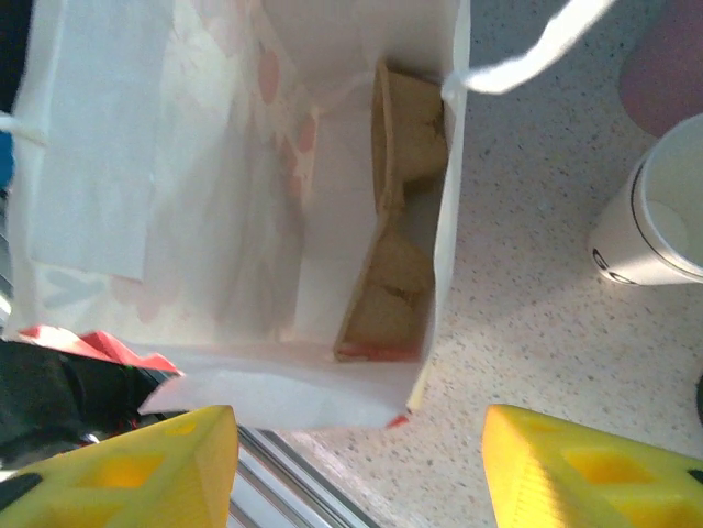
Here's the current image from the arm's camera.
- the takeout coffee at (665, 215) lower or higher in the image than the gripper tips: higher
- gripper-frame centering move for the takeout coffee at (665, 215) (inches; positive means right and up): [8.8, -1.1]
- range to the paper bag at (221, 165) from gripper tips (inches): 6.9
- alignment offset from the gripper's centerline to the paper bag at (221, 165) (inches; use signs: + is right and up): [-2.8, 0.8]
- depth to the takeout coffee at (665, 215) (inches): 12.1
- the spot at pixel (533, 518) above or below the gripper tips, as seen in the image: below
